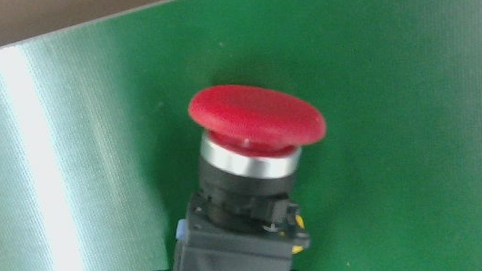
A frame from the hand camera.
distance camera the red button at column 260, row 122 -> Somewhere near 12 centimeters.
